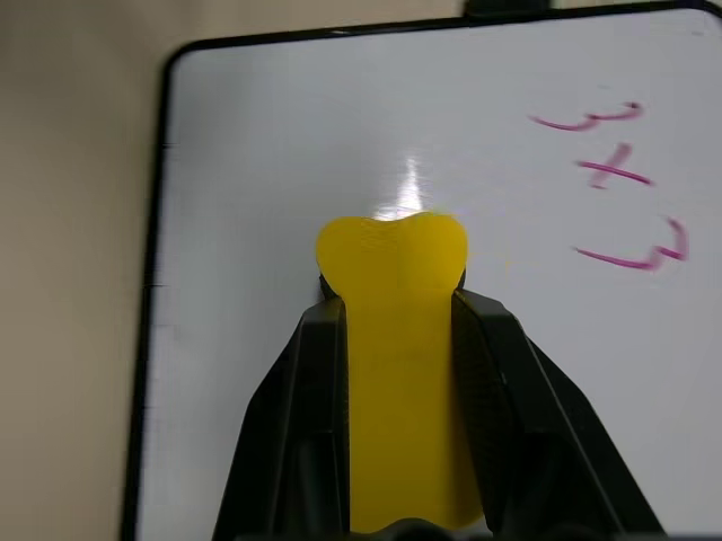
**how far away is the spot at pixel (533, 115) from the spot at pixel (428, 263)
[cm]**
roughly 7.7 cm

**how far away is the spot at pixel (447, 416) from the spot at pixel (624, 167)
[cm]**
roughly 10.2 cm

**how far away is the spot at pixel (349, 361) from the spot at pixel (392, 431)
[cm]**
roughly 1.6 cm

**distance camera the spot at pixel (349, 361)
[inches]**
Looks like 3.7 in.

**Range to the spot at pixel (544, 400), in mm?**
Estimated at 64 mm.

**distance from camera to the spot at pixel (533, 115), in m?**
The depth is 0.143 m.

